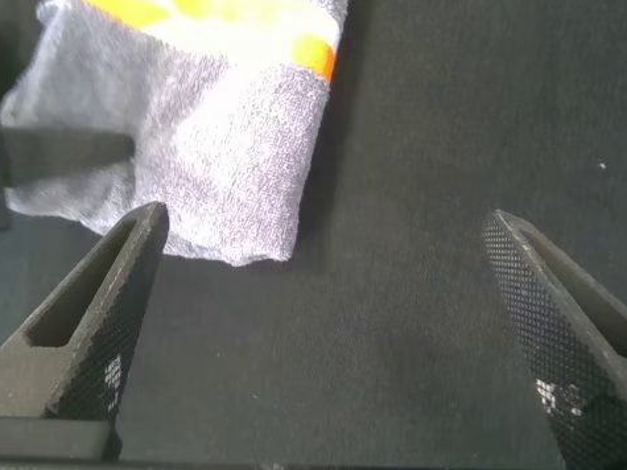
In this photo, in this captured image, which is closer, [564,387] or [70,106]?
[564,387]

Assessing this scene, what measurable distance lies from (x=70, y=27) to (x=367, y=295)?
0.227 metres

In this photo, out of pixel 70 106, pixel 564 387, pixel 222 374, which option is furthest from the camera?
pixel 222 374

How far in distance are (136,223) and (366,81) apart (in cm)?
19.1

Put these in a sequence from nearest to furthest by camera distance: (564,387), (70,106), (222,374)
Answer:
(564,387), (70,106), (222,374)

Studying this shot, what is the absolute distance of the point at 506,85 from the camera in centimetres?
24.7

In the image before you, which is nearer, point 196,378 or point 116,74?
point 116,74

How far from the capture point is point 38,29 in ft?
0.975

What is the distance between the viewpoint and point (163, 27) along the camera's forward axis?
9.71 inches

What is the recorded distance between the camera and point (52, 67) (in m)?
0.232

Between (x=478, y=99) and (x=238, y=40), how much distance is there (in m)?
0.141

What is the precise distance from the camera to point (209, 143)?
0.242 m

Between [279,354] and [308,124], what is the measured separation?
13.8 cm

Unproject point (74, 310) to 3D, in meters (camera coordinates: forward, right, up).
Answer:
(0.085, -0.049, -0.016)

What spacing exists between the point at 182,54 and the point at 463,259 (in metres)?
0.201

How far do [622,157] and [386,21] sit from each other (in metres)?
0.151

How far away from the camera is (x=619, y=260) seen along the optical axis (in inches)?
9.31

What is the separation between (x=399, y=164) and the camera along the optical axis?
0.254 meters

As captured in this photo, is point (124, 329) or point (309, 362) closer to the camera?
point (124, 329)

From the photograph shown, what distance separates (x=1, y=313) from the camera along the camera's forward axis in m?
0.298

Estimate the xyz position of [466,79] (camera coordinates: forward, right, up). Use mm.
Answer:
(251, 87, 89)

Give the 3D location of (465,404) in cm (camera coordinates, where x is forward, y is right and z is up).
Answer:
(24.8, 8.6, -9.7)

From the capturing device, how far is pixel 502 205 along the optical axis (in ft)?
0.807
